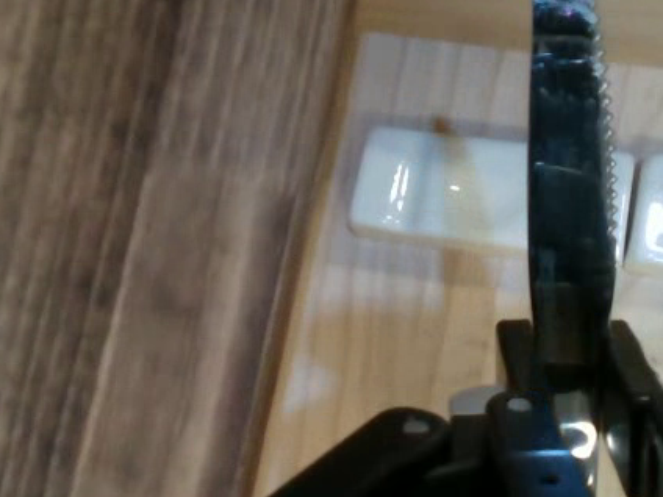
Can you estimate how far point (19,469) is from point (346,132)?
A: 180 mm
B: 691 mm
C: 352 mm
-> A: 180 mm
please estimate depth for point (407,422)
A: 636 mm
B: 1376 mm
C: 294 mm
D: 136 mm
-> D: 136 mm
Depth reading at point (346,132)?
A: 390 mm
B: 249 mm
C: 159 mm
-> A: 390 mm
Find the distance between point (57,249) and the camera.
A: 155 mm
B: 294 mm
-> B: 294 mm
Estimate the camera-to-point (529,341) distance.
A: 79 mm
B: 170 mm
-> B: 170 mm
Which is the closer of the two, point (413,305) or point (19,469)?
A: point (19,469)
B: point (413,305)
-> A: point (19,469)
